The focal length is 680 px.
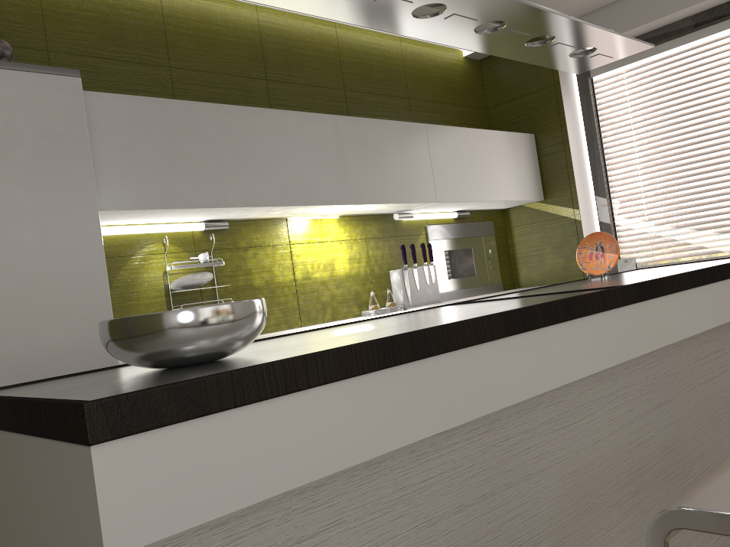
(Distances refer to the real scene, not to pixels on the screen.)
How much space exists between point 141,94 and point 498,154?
6.93ft

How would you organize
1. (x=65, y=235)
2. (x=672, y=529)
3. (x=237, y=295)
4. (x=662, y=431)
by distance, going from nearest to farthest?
1. (x=672, y=529)
2. (x=65, y=235)
3. (x=662, y=431)
4. (x=237, y=295)

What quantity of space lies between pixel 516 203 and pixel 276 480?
11.6 ft

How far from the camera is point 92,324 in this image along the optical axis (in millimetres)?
2196

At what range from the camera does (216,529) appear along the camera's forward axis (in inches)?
45.8

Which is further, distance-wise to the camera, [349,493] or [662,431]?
[662,431]

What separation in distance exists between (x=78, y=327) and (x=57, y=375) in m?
0.16

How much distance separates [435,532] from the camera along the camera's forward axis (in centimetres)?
152

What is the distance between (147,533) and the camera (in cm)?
87

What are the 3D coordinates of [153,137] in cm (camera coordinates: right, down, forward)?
(-80, -51, 256)

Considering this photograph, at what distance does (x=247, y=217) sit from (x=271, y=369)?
2.19 m

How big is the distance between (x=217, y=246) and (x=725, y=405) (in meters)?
2.24

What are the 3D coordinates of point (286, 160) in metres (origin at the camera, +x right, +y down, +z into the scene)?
(-0.34, -0.50, 2.98)

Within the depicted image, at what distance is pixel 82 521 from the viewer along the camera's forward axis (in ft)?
2.89

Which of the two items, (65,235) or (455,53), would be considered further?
(455,53)

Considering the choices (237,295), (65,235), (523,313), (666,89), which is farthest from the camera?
(666,89)

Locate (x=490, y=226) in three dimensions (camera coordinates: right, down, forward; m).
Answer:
(0.83, -0.31, 4.47)

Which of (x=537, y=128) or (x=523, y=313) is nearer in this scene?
(x=523, y=313)

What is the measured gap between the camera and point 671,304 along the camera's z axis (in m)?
2.01

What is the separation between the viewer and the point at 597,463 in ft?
6.61

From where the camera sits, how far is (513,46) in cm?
235

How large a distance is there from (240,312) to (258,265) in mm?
2023

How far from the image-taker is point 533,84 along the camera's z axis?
4.36m
